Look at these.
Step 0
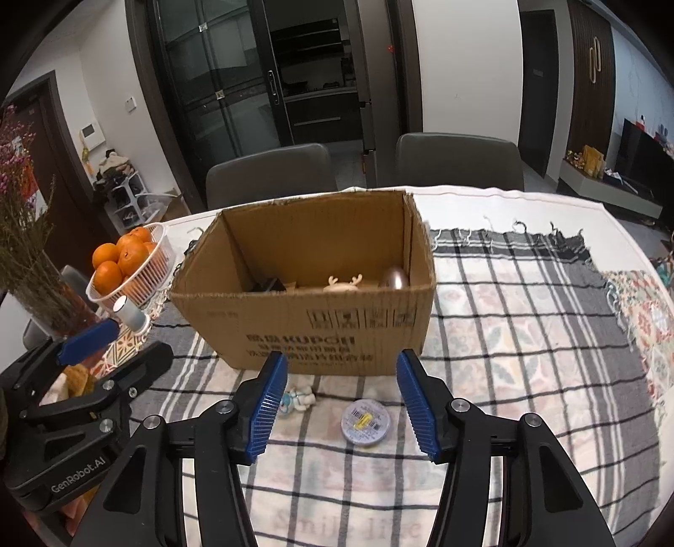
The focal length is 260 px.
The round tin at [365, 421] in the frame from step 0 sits 23.7 centimetres from the camera.
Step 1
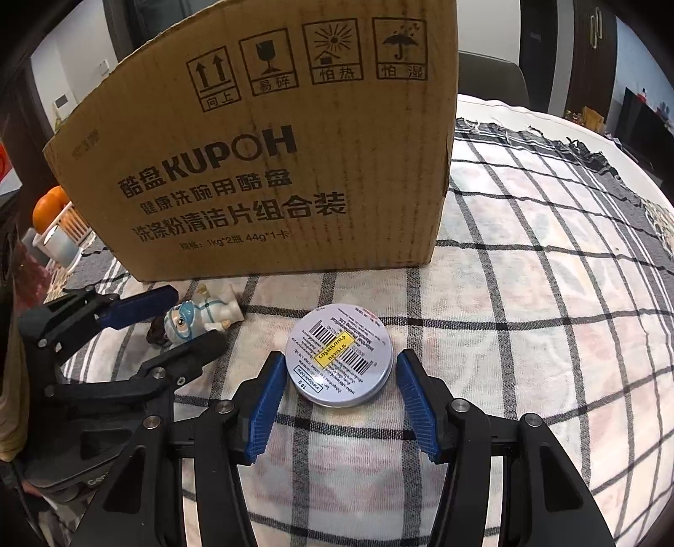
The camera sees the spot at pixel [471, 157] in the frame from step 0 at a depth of 55.7 centimetres.
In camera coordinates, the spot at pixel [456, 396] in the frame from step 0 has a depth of 25.3 centimetres.
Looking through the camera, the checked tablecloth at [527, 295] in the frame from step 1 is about 13.4 centimetres away.
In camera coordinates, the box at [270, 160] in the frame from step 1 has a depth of 9.3 centimetres.
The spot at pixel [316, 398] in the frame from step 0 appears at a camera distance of 27.8 centimetres.
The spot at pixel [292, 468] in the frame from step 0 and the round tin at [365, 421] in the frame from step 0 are 9.6 centimetres apart.
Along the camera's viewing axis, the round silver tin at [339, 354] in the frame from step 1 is 11.3 centimetres out.
